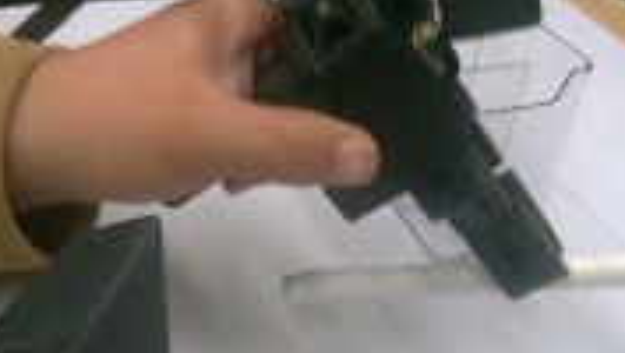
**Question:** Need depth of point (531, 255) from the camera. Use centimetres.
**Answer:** Approximately 26.4 centimetres.

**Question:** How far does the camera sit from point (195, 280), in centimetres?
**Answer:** Its depth is about 34.7 centimetres.

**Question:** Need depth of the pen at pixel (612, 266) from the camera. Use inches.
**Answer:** The pen at pixel (612, 266) sits about 11.2 inches away.

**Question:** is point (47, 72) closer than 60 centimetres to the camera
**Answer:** yep

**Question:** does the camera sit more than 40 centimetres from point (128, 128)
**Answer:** nope

